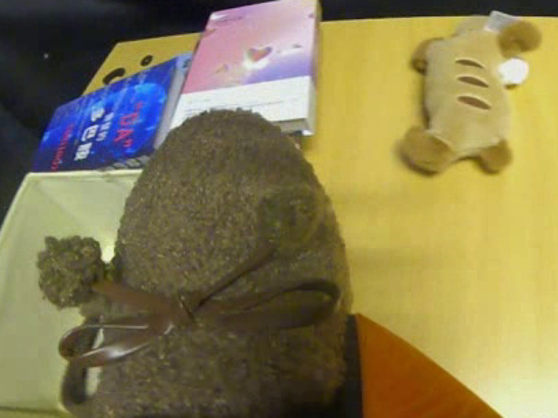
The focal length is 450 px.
[request] the depth at the open storage box at pixel (15, 306)?
A: 0.372 m
B: 0.694 m
[reply] A
[request] Using depth, how far is the tan plush toy at pixel (464, 93) from the open storage box at pixel (15, 306)?
A: 0.214 m
B: 0.514 m
C: 0.138 m
D: 0.331 m
[reply] B
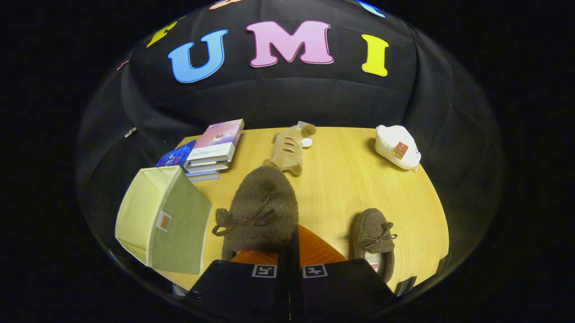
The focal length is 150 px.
[request] the depth at the tan plush animal toy at pixel (289, 150)?
A: 0.432 m
B: 0.268 m
[reply] A
[request] Using depth, how far is the matching bow at pixel (373, 240) from the small tag at pixel (397, 147)?
A: 0.204 m
B: 0.133 m
C: 0.313 m
[reply] C
